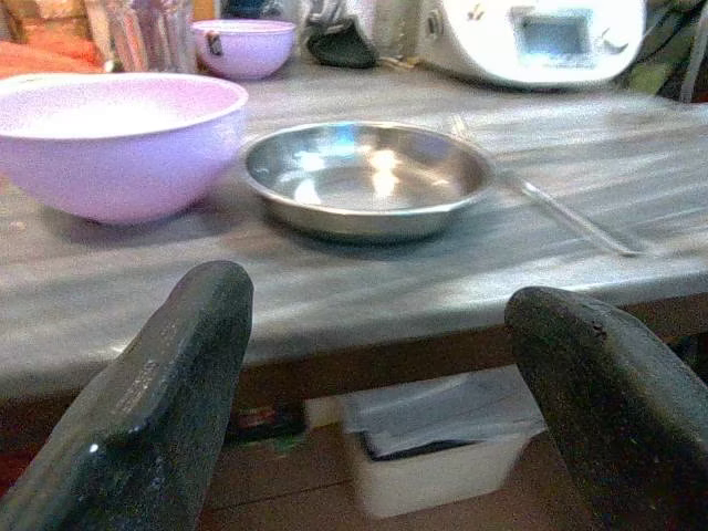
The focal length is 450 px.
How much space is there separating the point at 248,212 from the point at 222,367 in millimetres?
213

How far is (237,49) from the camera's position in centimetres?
56.3

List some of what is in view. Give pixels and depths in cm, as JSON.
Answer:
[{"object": "steel bowl", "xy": [368, 178], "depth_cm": 31.5}]

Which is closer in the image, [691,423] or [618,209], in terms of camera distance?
[691,423]

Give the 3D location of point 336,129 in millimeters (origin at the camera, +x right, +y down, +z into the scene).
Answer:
(-16, -100, 328)

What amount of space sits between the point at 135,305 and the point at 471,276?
16.6cm

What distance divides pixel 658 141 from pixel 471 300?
359 millimetres

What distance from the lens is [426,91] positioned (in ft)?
1.939

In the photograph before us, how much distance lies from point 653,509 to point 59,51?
0.730 meters

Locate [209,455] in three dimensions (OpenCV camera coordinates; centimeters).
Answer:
(-2.5, 3.1, 7.5)

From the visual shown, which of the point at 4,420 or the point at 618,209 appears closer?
the point at 4,420

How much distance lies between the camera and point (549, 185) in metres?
0.338

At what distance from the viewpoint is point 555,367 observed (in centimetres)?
8.3

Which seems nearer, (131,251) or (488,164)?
(131,251)

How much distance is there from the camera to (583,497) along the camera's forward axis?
0.073m

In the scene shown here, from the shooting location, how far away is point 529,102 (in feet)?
1.842

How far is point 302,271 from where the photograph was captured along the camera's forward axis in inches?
9.24

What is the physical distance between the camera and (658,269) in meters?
0.249
